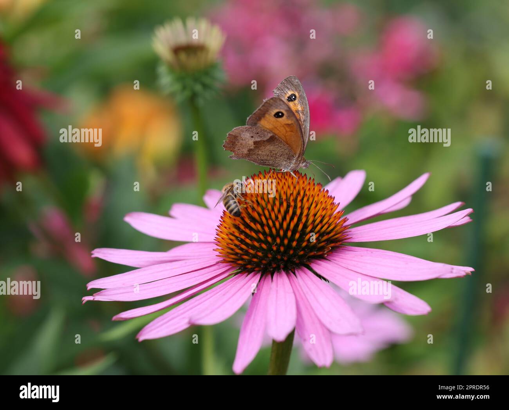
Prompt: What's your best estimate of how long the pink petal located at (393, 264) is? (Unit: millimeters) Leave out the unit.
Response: 41

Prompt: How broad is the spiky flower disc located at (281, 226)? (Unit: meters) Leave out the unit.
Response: 0.040

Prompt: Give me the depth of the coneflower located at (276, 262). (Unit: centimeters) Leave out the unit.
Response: 23.4

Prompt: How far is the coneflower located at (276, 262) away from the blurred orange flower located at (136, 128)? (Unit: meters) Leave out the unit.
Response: 0.223

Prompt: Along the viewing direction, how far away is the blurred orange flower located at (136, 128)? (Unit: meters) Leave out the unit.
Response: 0.436

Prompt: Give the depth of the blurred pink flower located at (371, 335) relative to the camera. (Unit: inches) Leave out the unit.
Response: 15.0

